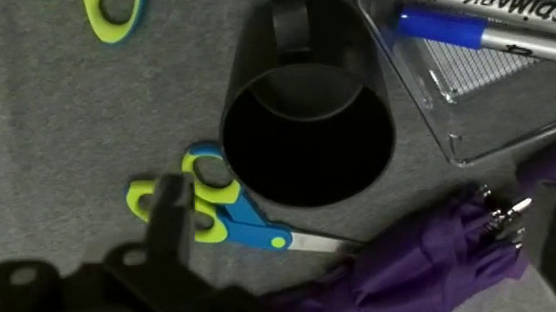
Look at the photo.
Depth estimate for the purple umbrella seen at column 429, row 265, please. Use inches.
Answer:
That's 16.7 in.
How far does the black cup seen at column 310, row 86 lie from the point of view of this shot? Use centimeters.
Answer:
It's about 35.1 cm away.
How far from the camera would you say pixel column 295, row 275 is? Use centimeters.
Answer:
I'd estimate 49.0 cm.
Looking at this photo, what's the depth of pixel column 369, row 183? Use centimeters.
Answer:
Roughly 30.1 cm.
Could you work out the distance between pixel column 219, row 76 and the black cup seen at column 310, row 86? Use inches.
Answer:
It comes to 2.7 in.
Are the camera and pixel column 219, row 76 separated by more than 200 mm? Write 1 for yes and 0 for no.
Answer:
1
